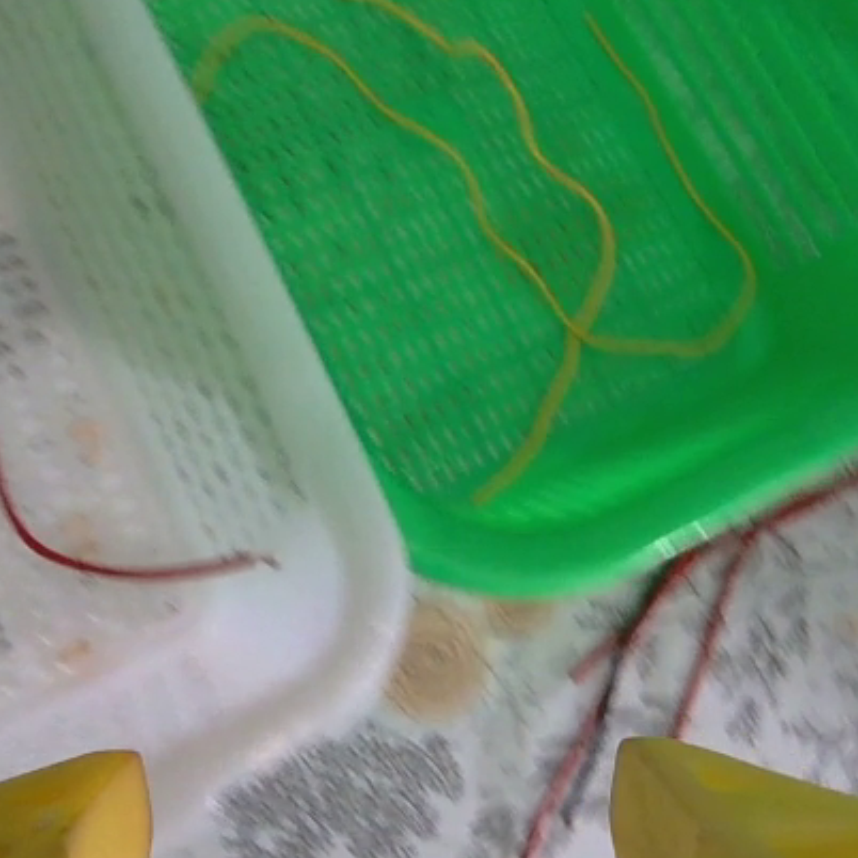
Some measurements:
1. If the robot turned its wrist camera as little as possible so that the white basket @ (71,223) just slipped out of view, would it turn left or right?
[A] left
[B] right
B
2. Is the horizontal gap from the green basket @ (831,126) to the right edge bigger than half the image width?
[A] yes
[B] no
B
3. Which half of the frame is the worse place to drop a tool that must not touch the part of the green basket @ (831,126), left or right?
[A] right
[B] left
A
